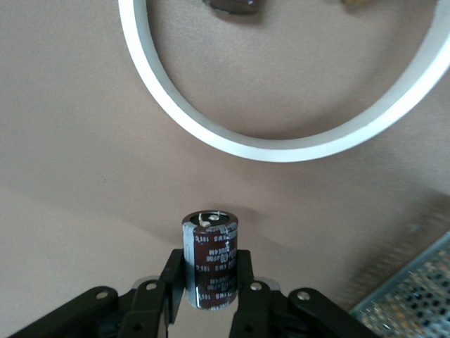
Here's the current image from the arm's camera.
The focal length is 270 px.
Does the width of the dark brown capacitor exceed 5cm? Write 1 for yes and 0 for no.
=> 0
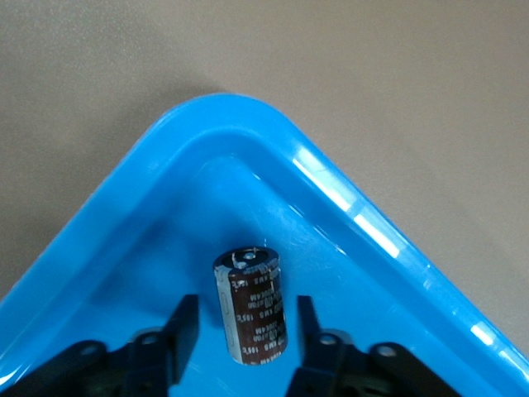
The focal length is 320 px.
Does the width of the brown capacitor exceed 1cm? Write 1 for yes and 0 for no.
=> 1
